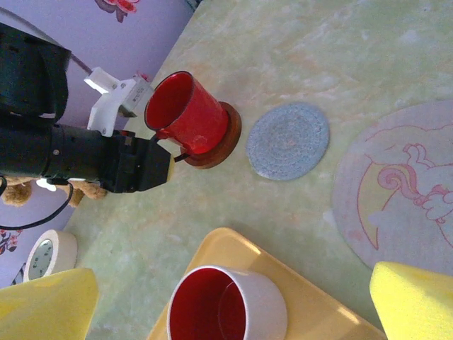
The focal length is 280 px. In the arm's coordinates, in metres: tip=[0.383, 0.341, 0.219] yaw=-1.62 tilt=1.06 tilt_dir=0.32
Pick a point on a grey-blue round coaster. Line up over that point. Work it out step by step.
Grey-blue round coaster: at (288, 140)
Spot straight below the gripper: (360, 305)
Gap right in the picture ≈ -0.039 m
Gap up in the picture ≈ 0.184 m
Picture right, in the arm's axes = (cos(yaw), sin(yaw)) = (cos(-1.62), sin(-1.62)) = (-0.049, -0.999)
Picture up, in the arm's axes = (-sin(yaw), cos(yaw)) = (0.999, -0.049)
Move = gap right · picture right + gap up · picture up = -0.039 · (-0.049, -0.999) + 0.184 · (0.999, -0.049) = (0.186, 0.030) m
Goal = tip + move = (0.383, 0.341) + (0.186, 0.030) = (0.569, 0.371) m
Distance to move = √(0.186² + 0.030²) = 0.188 m
Lined up before the move (within 0.02 m)? 0.188 ≥ 0.02, so no
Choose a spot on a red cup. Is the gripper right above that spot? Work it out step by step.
Red cup: at (187, 112)
Spot straight below the gripper: (360, 305)
Gap right in the picture ≈ -0.129 m
Gap up in the picture ≈ 0.212 m
Picture right, in the arm's axes = (cos(yaw), sin(yaw)) = (cos(-1.62), sin(-1.62)) = (-0.049, -0.999)
Picture up, in the arm's axes = (-sin(yaw), cos(yaw)) = (0.999, -0.049)
Move = gap right · picture right + gap up · picture up = -0.129 · (-0.049, -0.999) + 0.212 · (0.999, -0.049) = (0.218, 0.118) m
Goal = tip + move = (0.383, 0.341) + (0.218, 0.118) = (0.601, 0.459) m
Distance to move = √(0.218² + 0.118²) = 0.248 m
Lined up (within 0.02 m)? 0.248 ≥ 0.02, so no
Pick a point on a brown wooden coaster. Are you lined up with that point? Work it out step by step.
Brown wooden coaster: at (225, 139)
Spot straight below the gripper: (360, 305)
Gap right in the picture ≈ -0.126 m
Gap up in the picture ≈ 0.216 m
Picture right, in the arm's axes = (cos(yaw), sin(yaw)) = (cos(-1.62), sin(-1.62)) = (-0.049, -0.999)
Picture up, in the arm's axes = (-sin(yaw), cos(yaw)) = (0.999, -0.049)
Move = gap right · picture right + gap up · picture up = -0.126 · (-0.049, -0.999) + 0.216 · (0.999, -0.049) = (0.222, 0.115) m
Goal = tip + move = (0.383, 0.341) + (0.222, 0.115) = (0.605, 0.456) m
Distance to move = √(0.222² + 0.115²) = 0.250 m
Lined up (within 0.02 m)? 0.250 ≥ 0.02, so no
